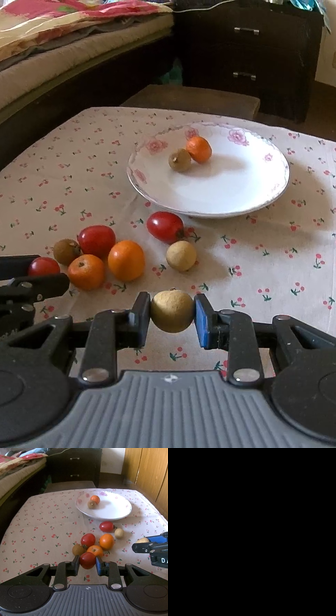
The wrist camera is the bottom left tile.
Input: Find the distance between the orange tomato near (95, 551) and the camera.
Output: Roughly 18.8 cm.
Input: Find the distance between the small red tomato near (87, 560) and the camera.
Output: Roughly 14.0 cm.
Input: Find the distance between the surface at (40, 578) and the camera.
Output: Roughly 6.6 cm.
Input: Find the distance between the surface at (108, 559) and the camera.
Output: Roughly 19.8 cm.
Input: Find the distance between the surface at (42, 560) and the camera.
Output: Roughly 19.1 cm.
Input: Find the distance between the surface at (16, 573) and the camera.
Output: Roughly 16.1 cm.
